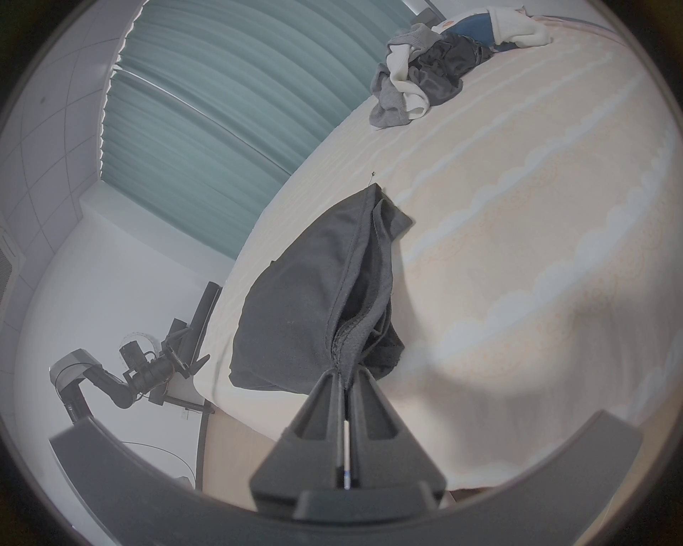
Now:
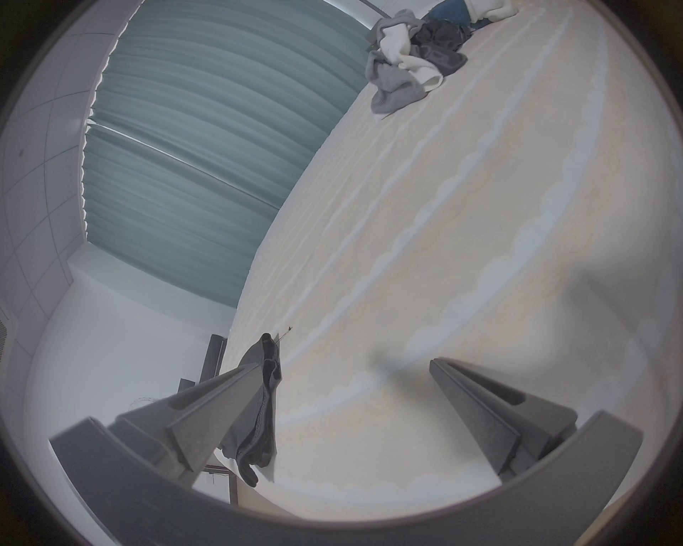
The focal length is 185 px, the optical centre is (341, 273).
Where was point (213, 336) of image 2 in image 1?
[210, 283]
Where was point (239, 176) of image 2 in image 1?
[258, 137]
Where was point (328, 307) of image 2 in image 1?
hidden
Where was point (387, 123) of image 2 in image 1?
[374, 139]
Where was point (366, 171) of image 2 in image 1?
[340, 185]
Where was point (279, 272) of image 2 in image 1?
[270, 243]
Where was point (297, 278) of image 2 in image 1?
[278, 254]
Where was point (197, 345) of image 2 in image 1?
[194, 290]
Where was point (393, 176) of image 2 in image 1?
hidden
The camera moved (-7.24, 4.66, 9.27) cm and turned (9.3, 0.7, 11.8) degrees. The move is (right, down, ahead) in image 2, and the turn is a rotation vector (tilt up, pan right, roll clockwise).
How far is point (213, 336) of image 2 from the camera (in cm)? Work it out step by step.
Match in image 1: (210, 283)
Lens distortion: too large to triangulate
Depth by eye ≈ 197.7 cm
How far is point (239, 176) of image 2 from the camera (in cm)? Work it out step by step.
Match in image 1: (258, 137)
Lens distortion: too large to triangulate
Depth by eye ≈ 134.6 cm
